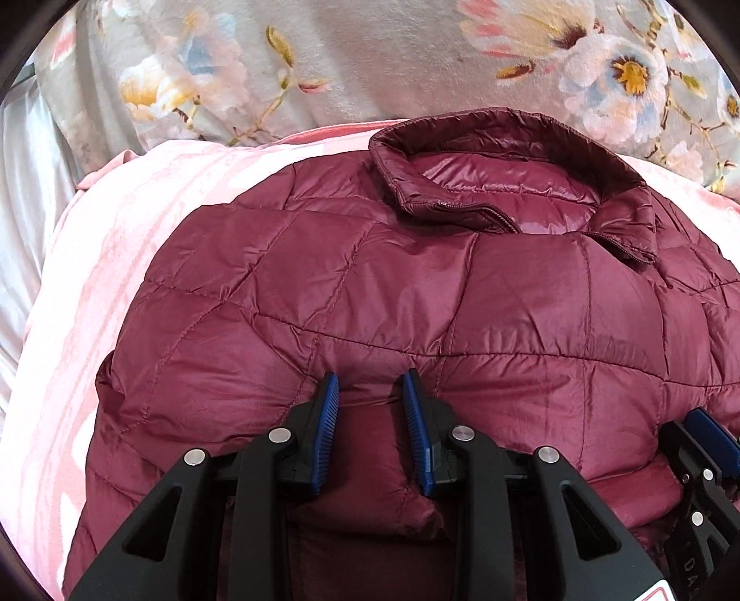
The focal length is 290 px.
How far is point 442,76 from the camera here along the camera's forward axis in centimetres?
25.5

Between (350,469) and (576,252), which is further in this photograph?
(576,252)

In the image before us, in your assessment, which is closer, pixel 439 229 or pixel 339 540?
pixel 339 540

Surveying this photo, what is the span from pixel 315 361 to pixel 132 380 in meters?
0.110

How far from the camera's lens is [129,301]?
19.2 centimetres

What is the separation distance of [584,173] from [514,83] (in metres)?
0.174

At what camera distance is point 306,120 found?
33.8 centimetres

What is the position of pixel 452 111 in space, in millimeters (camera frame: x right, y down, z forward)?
(107, -266, 303)

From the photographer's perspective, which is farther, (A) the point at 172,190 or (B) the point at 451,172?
(A) the point at 172,190

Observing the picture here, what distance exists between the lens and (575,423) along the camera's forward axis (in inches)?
3.22

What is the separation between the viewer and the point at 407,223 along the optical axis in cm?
18.1

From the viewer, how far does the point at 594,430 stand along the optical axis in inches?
3.10

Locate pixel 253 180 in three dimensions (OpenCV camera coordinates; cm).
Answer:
(-12.8, -14.2, 27.0)

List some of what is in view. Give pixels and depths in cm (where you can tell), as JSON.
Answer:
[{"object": "pink blanket", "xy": [115, 258]}, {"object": "maroon quilted puffer jacket", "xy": [416, 287], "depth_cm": 13.3}]

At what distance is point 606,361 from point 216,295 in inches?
7.86

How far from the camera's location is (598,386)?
8.7 cm

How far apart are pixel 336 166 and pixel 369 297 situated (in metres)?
0.149

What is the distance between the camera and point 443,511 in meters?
0.070
